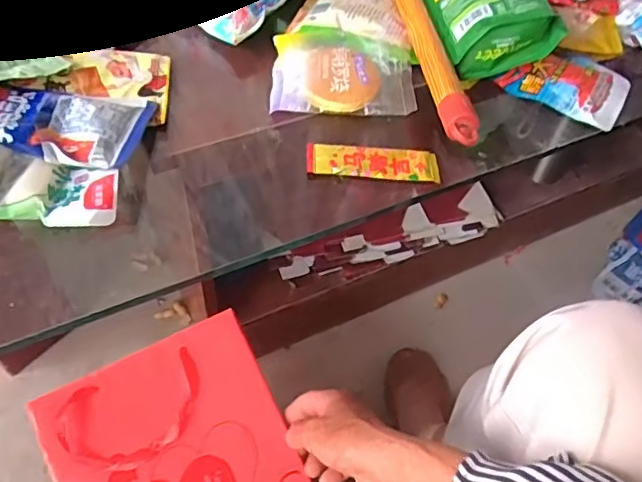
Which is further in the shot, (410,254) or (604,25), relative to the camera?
(410,254)

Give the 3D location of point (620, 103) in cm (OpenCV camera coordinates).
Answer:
(28.5, -13.1, 54.2)

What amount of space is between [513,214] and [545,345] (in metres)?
0.633

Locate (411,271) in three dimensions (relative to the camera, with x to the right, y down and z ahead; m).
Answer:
(0.140, 0.047, 0.879)

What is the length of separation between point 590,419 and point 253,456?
0.270 meters

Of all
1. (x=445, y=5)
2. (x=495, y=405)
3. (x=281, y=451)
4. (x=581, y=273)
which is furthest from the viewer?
(x=581, y=273)

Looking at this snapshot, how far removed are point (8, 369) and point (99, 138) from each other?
55.5 centimetres

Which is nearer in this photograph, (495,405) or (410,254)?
(495,405)

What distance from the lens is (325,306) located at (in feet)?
2.700

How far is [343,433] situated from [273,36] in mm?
377

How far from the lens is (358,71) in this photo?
1.706 ft

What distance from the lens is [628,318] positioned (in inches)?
15.18

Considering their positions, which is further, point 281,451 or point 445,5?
point 445,5

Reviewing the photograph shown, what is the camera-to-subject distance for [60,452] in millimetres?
470

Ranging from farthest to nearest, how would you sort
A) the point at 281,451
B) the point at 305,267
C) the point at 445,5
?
the point at 305,267 → the point at 445,5 → the point at 281,451

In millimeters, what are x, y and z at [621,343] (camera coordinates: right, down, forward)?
(196, 67, 371)

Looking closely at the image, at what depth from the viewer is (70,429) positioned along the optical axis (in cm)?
47.3

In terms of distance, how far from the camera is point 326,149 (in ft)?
1.550

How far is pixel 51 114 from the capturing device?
17.12 inches

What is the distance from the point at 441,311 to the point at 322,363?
0.227 m

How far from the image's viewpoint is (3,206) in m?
0.395

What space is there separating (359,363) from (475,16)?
57.6 centimetres

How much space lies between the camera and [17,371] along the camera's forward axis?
32.71 inches
